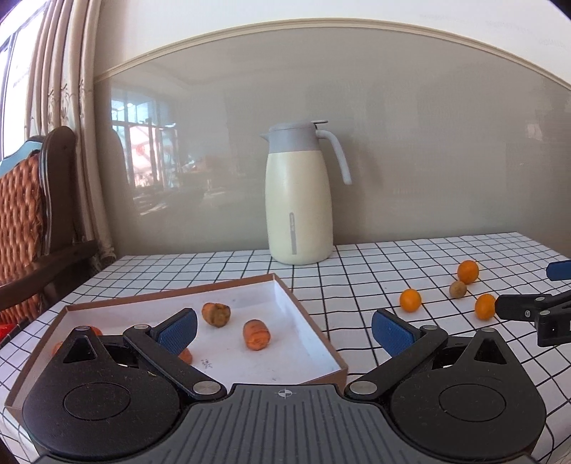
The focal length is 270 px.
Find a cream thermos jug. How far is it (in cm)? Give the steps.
Position in the image: (298, 193)
Edges: (303, 121), (312, 263)
Span in pixels = √((312 − 303)² + (263 − 121)²) = 142 px
Actual span ≈ 27.0 cm
Depth = focal length × actual span ÷ span in pixels = 270 × 27.0 ÷ 142 = 51.3 cm
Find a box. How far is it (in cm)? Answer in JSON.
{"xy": [300, 355], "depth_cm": 27.2}
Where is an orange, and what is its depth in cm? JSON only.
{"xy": [409, 300], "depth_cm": 32.0}
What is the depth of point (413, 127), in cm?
55.0
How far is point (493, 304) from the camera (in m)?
0.265
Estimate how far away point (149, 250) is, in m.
0.687
